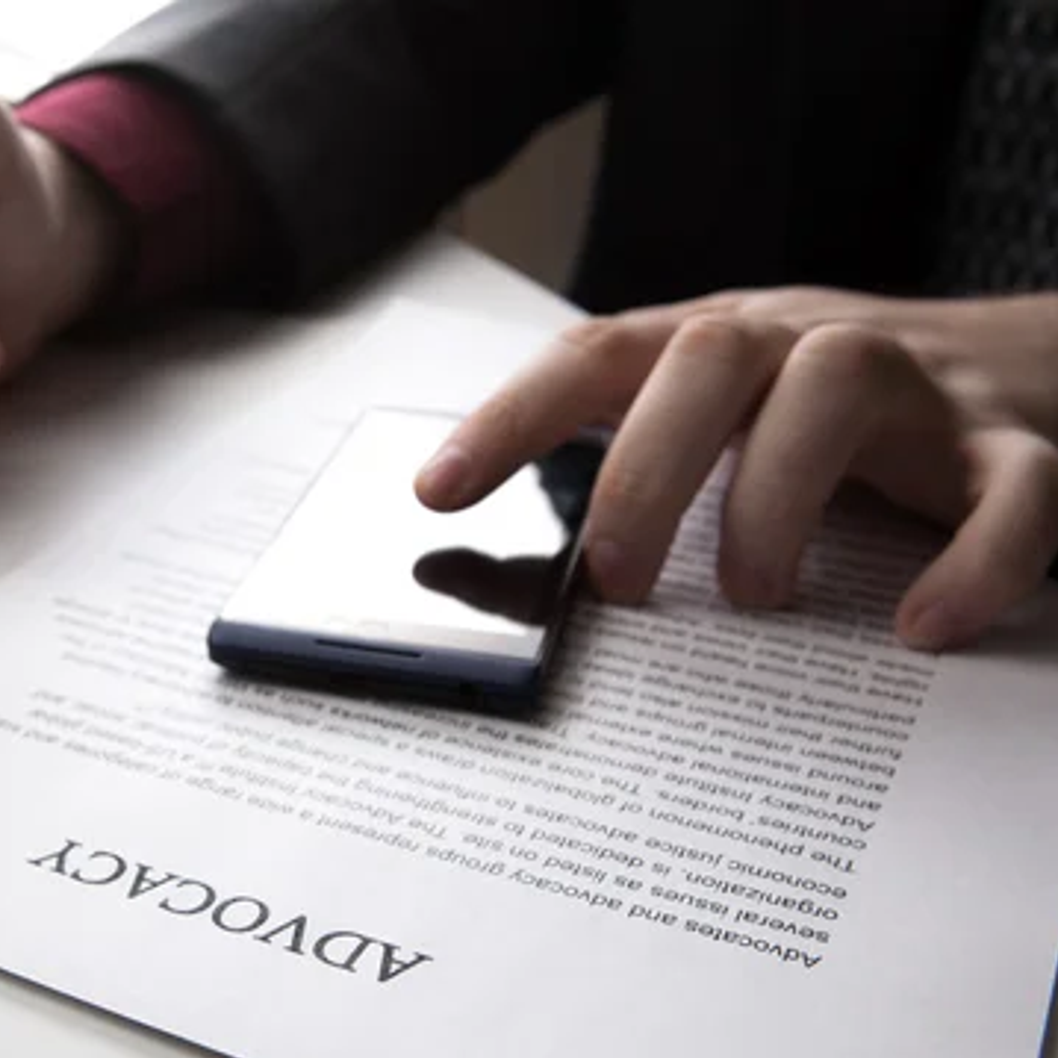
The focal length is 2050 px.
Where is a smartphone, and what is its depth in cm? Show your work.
Position in the image: (414, 576)
Endpoints: (213, 626), (579, 534)
Apparent size = √((579 − 213)² + (626 − 534)²) = 377 px
Physical size ≈ 7.6 cm
Depth = focal length × physical size ÷ apparent size = 2050 × 7.6 ÷ 377 = 41.3 cm
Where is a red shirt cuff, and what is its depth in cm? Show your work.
Position in the image: (151, 178)
Endpoints: (78, 78), (222, 278)
Apparent size = √((222 − 78)² + (278 − 78)²) = 246 px
Physical size ≈ 6.8 cm
Depth = focal length × physical size ÷ apparent size = 2050 × 6.8 ÷ 246 = 56.7 cm
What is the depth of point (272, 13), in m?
0.57
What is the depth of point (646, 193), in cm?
71.1
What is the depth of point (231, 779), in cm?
37.4
